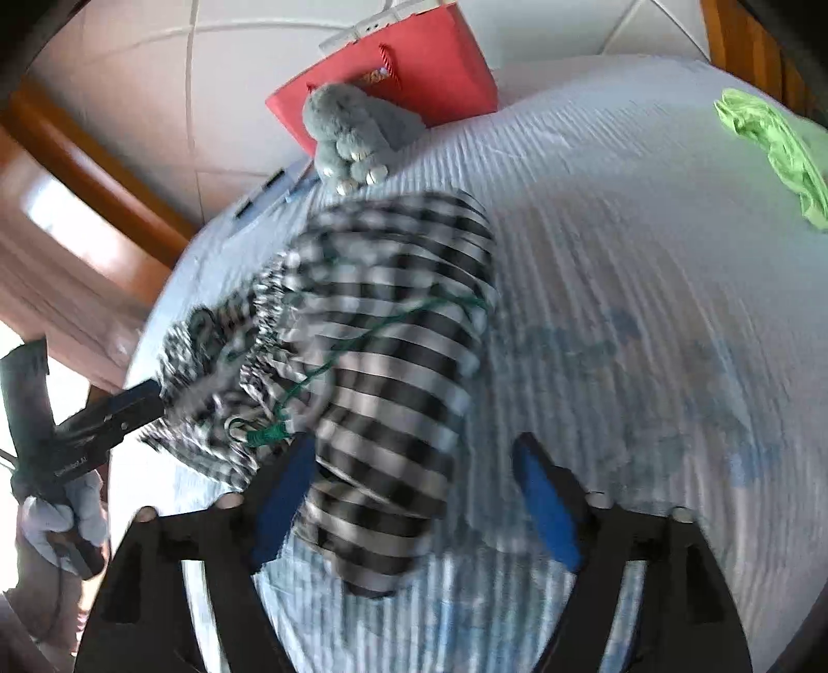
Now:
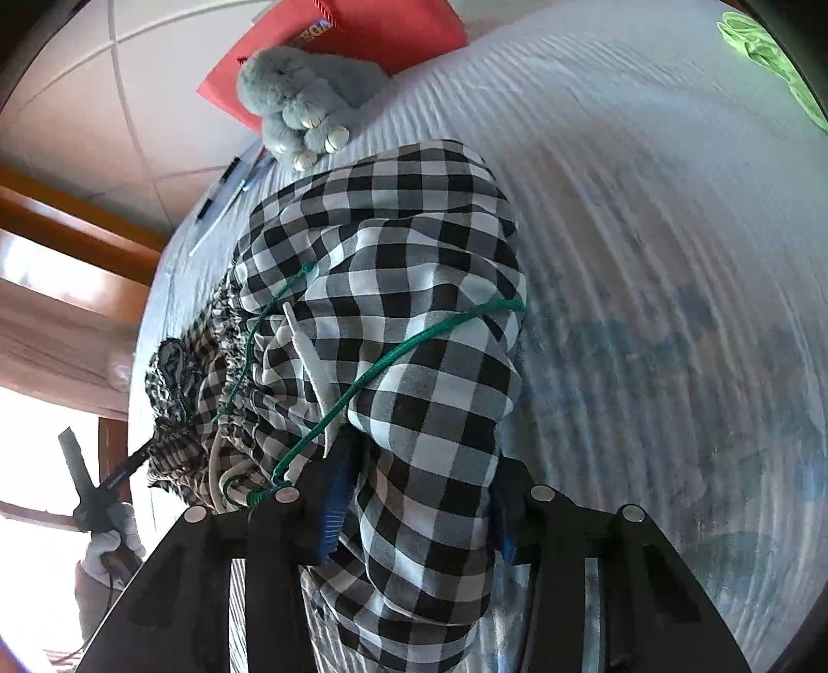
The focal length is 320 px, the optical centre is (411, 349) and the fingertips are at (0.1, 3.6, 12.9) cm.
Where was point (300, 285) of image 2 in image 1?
[333, 275]
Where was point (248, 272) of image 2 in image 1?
[300, 260]
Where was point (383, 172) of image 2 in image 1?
[410, 206]
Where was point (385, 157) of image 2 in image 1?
[413, 196]
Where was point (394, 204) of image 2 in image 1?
[414, 230]
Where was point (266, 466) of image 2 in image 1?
[270, 406]
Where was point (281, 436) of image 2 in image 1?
[284, 382]
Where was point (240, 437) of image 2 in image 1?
[255, 384]
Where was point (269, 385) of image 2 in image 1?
[291, 342]
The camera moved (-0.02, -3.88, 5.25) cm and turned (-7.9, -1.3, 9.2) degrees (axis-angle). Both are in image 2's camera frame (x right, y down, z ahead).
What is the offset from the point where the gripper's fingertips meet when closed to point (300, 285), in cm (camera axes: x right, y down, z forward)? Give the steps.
In image 1: (333, 275)
Lens distortion: small
With the camera's turn undone = (333, 275) rotated by (7.9, 1.3, -9.2) degrees = (323, 241)
Parallax in y = 241 − 285 = -44 px
Pixels from centre = 241 − 349 = -108 px
Depth = (focal length × move down − pixels from centre × move ahead) / parallax = (320 × (-3.88) − (-108) × 5.25) / (-44) = (-1241.6 − (-567)) / (-44) = -674.6 / (-44) = 15.3 cm
Right of the camera ≈ -5.6 cm
Down from the camera ≈ -3.2 cm
Offset = (right, down, depth) − fingertips = (-5.6, -3.2, 15.3) − (0.1, 3.6, 12.9) = (-5.7, -6.8, 2.4) cm
Between the fingers? no
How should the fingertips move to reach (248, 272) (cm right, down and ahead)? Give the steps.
In image 1: (300, 260)
Lens distortion: large, but it has little effect on this depth
With the camera's turn undone = (300, 260) rotated by (7.9, 1.3, -9.2) degrees = (286, 231)
Parallax in y = 231 − 272 = -41 px
Pixels from centre = 231 − 349 = -118 px
Depth = (focal length × move down − pixels from centre × move ahead) / parallax = (320 × (-3.88) − (-118) × 5.25) / (-41) = (-1241.6 − (-619.5)) / (-41) = -622.1 / (-41) = 15.2 cm
Right of the camera ≈ -8.8 cm
Down from the camera ≈ -4.1 cm
Offset = (right, down, depth) − fingertips = (-8.8, -4.1, 15.2) − (0.1, 3.6, 12.9) = (-8.9, -7.7, 2.3) cm
Between the fingers? no
